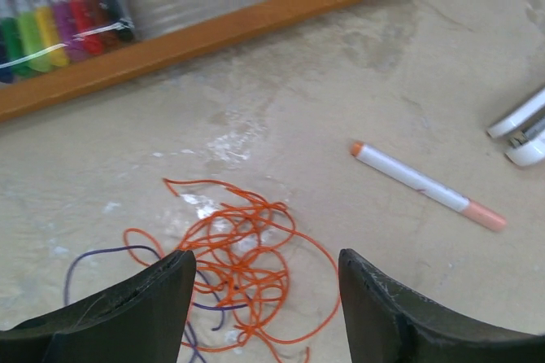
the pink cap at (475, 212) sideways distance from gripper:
Right by 5.8 inches
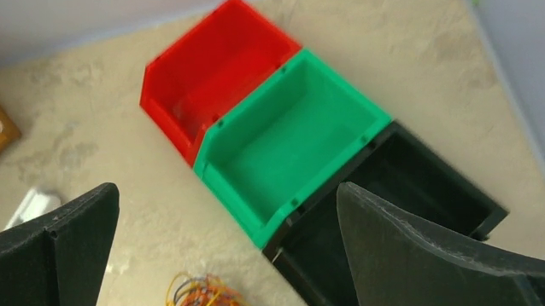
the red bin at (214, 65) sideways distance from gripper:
Left by 0.8 inches
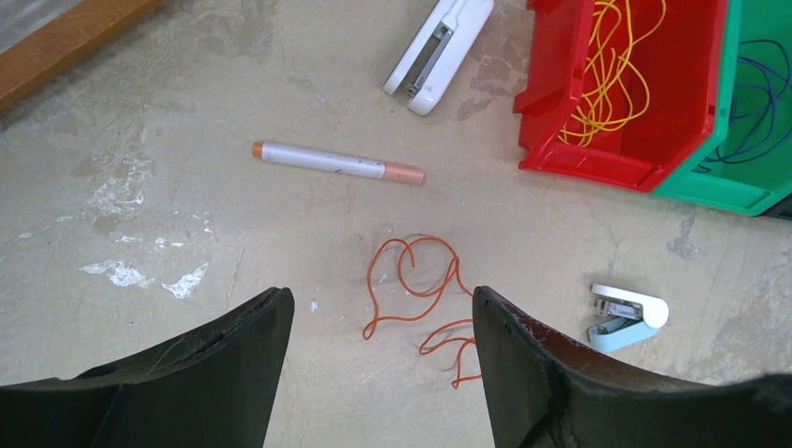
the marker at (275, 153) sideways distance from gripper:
Left by 3.1 inches
